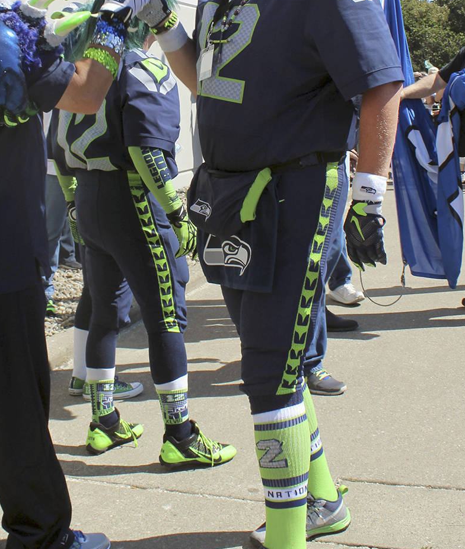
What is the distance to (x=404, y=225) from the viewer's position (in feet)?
18.6

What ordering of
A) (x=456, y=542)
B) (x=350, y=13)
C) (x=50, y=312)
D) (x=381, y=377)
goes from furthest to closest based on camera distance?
(x=50, y=312)
(x=381, y=377)
(x=456, y=542)
(x=350, y=13)

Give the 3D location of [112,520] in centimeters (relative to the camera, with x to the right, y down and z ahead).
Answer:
(-44, 90, 301)

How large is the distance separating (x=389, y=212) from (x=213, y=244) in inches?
355

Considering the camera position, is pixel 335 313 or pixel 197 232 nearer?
pixel 197 232

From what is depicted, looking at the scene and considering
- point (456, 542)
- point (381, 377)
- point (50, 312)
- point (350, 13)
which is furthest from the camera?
point (50, 312)

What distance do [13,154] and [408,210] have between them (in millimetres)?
3802

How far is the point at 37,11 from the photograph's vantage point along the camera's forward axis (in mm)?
2244

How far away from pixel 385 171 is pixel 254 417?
834 millimetres

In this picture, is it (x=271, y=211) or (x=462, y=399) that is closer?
(x=271, y=211)

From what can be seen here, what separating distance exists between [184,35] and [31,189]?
828 mm

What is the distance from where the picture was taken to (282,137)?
238 centimetres

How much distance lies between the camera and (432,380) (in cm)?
446

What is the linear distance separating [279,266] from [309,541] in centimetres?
102

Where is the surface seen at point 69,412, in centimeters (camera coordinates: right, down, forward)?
(-84, 71, 415)

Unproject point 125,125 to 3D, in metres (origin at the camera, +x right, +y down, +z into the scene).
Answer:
(-0.44, -0.61, 3.31)

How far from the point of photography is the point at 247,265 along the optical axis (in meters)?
2.43

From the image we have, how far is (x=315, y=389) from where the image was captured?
4.29m

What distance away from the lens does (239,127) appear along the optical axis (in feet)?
8.00

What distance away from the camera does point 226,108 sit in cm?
247

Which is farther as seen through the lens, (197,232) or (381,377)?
(381,377)

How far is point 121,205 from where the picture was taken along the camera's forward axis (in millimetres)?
3406

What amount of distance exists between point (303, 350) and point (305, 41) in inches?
35.8
